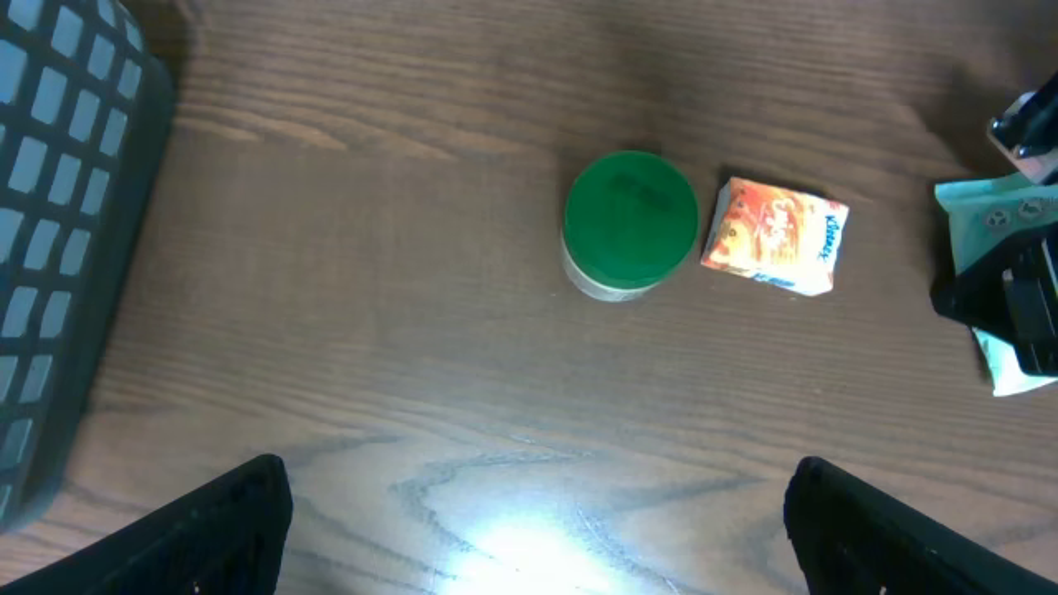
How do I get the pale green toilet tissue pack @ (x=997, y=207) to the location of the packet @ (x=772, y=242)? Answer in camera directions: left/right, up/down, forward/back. left 133 mm, down 21 mm, back 2 mm
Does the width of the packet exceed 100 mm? no
